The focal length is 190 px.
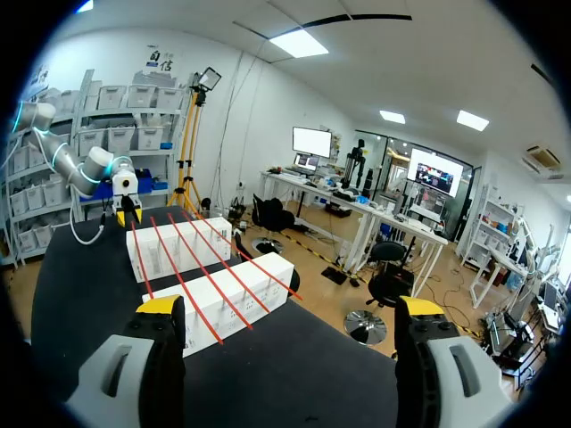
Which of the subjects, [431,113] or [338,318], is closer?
[338,318]

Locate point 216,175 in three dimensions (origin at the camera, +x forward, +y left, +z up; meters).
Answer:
(2.629, 1.110, 0.648)

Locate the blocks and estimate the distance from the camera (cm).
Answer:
[235, 290], 26.7 cm

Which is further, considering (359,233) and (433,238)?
(359,233)

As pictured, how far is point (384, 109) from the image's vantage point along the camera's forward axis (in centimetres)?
342.7

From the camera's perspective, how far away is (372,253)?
1.151 meters

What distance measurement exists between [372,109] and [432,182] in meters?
3.198

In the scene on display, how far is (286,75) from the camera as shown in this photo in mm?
2796

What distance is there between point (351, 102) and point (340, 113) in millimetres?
891

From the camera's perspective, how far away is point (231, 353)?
0.821ft

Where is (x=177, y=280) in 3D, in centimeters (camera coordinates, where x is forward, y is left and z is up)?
(37.6, 27.2, -15.0)

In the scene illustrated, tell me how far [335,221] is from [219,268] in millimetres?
3290

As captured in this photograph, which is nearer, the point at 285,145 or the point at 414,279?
the point at 414,279

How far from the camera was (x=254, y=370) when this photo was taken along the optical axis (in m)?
0.228

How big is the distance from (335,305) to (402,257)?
0.689 m

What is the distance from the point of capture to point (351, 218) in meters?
3.998

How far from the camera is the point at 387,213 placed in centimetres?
164.2

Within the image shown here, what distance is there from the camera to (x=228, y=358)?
240 millimetres
